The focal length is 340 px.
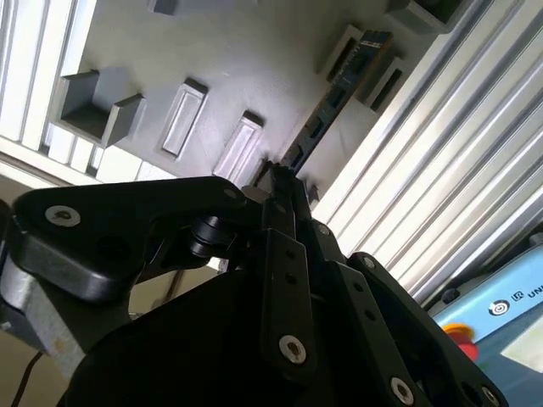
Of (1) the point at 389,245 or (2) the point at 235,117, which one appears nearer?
(2) the point at 235,117

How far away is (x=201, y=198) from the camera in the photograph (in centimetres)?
10.0

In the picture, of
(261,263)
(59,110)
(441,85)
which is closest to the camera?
(261,263)

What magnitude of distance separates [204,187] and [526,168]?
0.282 metres

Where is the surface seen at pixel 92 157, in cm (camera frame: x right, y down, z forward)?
(-14.8, -3.8, 27.7)

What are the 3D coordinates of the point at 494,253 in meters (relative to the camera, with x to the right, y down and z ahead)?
(0.207, 0.047, 0.307)

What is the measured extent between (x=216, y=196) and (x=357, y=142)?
0.581 feet

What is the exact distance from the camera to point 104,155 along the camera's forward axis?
0.896 feet

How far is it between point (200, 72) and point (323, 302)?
198 mm

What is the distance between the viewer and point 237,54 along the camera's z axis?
22.9cm

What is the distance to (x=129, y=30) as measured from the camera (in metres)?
0.224

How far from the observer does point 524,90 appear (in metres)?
0.243

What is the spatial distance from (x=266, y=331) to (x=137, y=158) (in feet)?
0.800

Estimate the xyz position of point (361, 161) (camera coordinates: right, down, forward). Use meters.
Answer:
(0.074, -0.033, 0.270)

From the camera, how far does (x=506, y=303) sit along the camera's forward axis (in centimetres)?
28.3

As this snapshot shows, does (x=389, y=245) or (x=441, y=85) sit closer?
(x=441, y=85)

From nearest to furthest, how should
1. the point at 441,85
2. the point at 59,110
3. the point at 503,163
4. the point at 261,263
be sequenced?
the point at 261,263 → the point at 59,110 → the point at 441,85 → the point at 503,163

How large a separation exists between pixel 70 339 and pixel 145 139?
220 mm

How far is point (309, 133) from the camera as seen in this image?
0.539 ft

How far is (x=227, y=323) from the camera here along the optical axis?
0.072 m

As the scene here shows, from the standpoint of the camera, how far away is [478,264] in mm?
313

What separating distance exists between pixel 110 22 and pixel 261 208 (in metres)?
0.193

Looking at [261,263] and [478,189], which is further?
[478,189]
